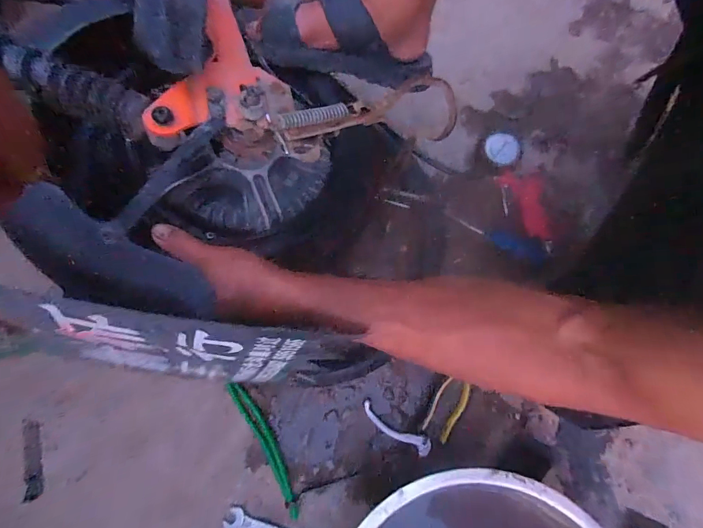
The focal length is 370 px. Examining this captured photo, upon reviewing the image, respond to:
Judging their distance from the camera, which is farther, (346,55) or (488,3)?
(488,3)

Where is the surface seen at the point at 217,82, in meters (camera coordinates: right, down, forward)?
(-0.127, -0.172, 0.350)

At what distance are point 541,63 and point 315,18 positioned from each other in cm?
47.1

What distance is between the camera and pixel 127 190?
1.128 ft

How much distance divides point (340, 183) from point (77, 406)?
0.539 meters

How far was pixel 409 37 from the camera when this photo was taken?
18.57 inches

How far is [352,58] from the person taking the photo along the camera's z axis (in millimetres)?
483

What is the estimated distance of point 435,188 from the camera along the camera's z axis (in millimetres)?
625

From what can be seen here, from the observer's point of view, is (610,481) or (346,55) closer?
(346,55)

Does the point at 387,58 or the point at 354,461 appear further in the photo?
the point at 354,461

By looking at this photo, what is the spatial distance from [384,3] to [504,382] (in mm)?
437

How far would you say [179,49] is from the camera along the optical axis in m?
0.337

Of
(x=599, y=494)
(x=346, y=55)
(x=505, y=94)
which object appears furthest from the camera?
(x=505, y=94)

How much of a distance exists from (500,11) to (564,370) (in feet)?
2.480

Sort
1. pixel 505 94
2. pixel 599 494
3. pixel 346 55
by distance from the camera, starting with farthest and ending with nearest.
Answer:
pixel 505 94 → pixel 599 494 → pixel 346 55

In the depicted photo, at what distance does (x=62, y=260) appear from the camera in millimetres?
310

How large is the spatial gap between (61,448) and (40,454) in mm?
26

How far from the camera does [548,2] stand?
28.24 inches

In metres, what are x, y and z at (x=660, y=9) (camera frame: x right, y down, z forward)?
(0.588, -0.484, 0.701)

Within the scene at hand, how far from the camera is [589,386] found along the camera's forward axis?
0.823ft

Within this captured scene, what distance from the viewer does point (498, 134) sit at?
63.9cm

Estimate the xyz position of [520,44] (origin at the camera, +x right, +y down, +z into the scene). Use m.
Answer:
(0.322, -0.419, 0.703)

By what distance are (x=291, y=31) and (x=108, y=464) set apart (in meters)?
0.678
